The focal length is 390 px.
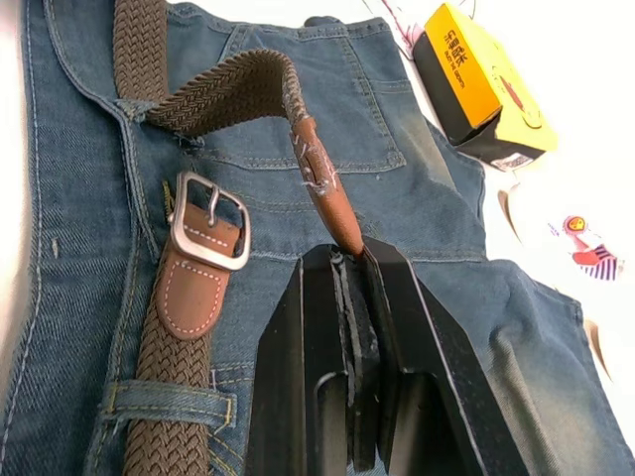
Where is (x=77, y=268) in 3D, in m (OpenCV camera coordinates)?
(-0.098, 0.014, 0.157)

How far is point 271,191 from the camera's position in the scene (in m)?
0.25

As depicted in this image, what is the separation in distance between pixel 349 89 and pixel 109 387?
12.36 inches

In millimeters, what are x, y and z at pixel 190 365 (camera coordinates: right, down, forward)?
(-51, 53, 156)

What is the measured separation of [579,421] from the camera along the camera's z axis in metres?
0.34

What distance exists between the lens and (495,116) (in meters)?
0.45

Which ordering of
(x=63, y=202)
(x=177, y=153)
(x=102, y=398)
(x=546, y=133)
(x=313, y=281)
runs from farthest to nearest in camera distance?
(x=546, y=133), (x=177, y=153), (x=63, y=202), (x=102, y=398), (x=313, y=281)

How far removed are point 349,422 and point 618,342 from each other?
1.646ft

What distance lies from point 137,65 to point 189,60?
5.1 cm

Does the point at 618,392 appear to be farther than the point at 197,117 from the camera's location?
Yes

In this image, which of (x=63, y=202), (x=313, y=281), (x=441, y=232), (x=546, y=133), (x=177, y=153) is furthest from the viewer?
(x=546, y=133)

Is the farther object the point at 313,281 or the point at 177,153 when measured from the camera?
the point at 177,153

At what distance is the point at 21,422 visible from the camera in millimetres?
125

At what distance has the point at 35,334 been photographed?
0.456 feet

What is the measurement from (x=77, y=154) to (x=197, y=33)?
15.3 cm

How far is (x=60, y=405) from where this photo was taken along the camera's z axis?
13.1 cm

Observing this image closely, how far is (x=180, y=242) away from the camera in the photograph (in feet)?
0.55

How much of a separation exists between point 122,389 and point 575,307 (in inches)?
18.55

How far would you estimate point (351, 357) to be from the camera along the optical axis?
0.201ft

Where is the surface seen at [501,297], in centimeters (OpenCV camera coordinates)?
(15.4, 5.4, 32.9)

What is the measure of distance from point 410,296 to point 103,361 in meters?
0.13

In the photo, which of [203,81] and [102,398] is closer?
[102,398]

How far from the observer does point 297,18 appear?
1.389ft
